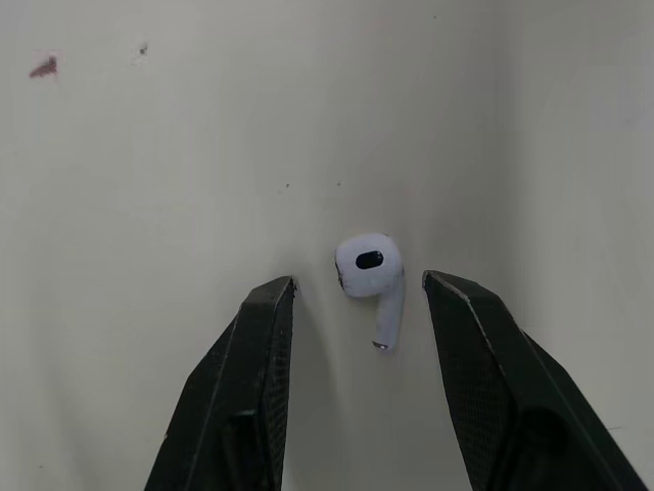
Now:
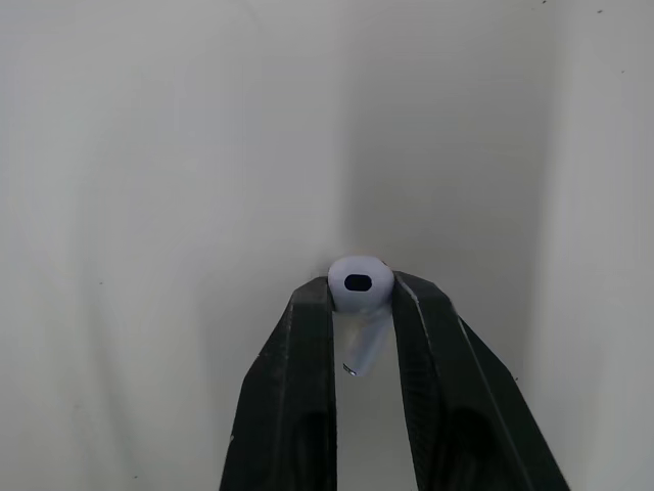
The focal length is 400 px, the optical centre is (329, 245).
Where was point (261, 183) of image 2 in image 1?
[52, 350]
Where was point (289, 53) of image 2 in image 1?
[53, 234]
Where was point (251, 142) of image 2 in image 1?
[35, 315]
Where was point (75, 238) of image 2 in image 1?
out of view
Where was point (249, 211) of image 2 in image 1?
[46, 376]
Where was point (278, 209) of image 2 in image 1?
[74, 370]
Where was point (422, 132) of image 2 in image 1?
[191, 285]
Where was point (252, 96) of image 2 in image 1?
[27, 275]
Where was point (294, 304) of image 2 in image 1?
on the gripper
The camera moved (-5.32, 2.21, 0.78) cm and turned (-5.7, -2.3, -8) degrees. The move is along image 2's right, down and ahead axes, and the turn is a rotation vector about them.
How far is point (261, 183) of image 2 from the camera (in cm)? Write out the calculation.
Same point in image 1: (52, 350)
Lens distortion: small
With the camera's turn undone = (52, 350) rotated by (5.7, 2.3, 8) degrees = (71, 270)
Disparity in x = 71 - 261 = -190 px
Pixels from centre = 71 - 329 = -258 px
Depth = (focal length * move right - pixels from centre * move ahead) / disparity = (400 * (-5.32) - (-258) * 0.78) / (-190) = (-2128 - (-201.24)) / (-190) = -1926.76 / (-190) = 10.1 cm
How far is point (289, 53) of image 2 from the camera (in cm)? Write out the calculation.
Same point in image 1: (53, 234)
Lens distortion: small
With the camera's turn undone = (53, 234) rotated by (5.7, 2.3, 8) degrees = (80, 158)
Disparity in x = 80 - 289 = -209 px
Pixels from centre = 80 - 329 = -249 px
Depth = (focal length * move right - pixels from centre * move ahead) / disparity = (400 * (-5.32) - (-249) * 0.78) / (-209) = (-2128 - (-194.22)) / (-209) = -1933.78 / (-209) = 9.3 cm
